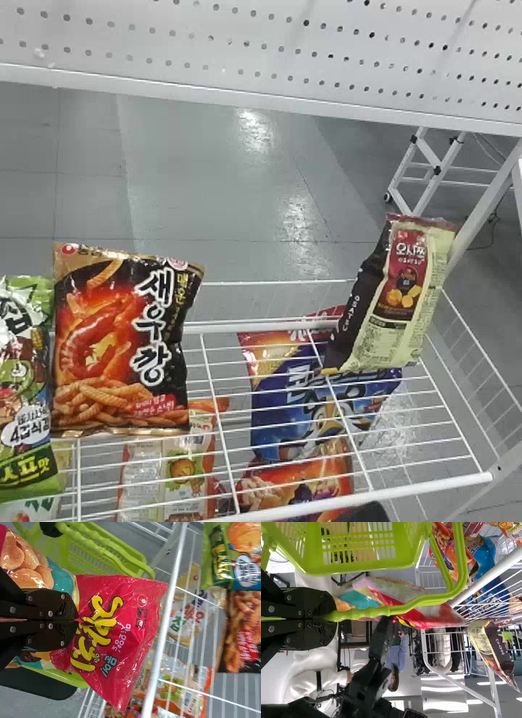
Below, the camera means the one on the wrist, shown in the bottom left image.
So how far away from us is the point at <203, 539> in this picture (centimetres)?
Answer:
The scene depth at the point at <203, 539> is 33.3 centimeters.
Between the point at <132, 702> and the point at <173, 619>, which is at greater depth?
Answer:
Of the two, the point at <132, 702> and the point at <173, 619>, the farther is the point at <173, 619>.
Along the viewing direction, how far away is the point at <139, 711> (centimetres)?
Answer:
The point at <139, 711> appears at a camera distance of 35.7 centimeters.
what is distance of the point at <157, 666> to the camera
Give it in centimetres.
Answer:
Looking through the camera, the point at <157, 666> is about 22.7 centimeters away.
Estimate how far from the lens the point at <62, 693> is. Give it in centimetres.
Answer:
Along the camera's viewing axis, the point at <62, 693> is 70.3 centimeters out.
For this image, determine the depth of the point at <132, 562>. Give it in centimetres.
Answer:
The point at <132, 562> appears at a camera distance of 22.6 centimeters.
